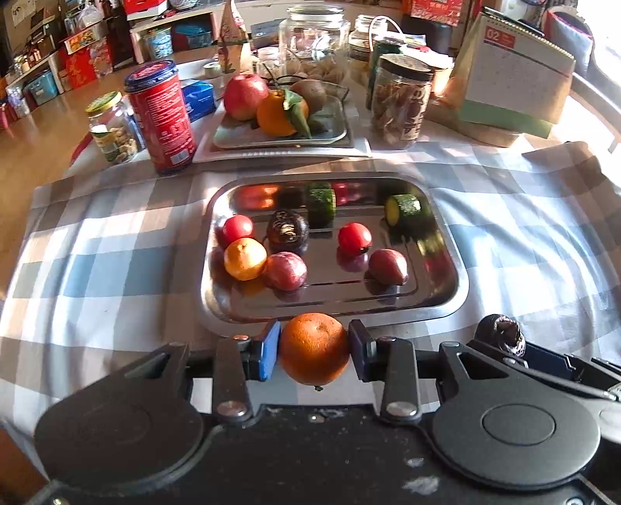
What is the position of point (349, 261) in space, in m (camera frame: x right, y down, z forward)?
(0.032, 0.006, 0.294)

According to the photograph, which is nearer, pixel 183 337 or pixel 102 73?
pixel 183 337

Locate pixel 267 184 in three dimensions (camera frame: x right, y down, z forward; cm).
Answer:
(-5.6, -7.9, 31.5)

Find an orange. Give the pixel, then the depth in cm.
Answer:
(313, 348), 12.6 cm

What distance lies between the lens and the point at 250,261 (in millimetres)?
258

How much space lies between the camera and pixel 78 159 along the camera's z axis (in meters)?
0.41

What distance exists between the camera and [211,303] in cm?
24.0

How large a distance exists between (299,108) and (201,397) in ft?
1.09

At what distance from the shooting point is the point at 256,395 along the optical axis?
0.22m

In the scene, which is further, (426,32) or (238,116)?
(426,32)

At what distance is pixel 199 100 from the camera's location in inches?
17.08

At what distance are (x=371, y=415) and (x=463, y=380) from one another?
29 mm

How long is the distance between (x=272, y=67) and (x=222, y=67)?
0.338 feet

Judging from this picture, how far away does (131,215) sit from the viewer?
32.7cm

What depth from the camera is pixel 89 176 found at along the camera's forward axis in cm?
37.4

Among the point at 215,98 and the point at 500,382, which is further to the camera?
the point at 215,98

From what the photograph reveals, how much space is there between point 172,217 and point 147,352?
6.69 inches

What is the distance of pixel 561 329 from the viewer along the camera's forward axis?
0.25 metres
